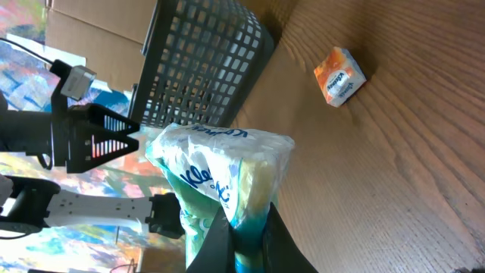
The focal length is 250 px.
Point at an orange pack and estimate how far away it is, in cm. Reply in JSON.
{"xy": [341, 78], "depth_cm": 31.5}
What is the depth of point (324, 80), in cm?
34.3
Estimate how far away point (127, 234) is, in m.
1.66
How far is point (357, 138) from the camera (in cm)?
30.3
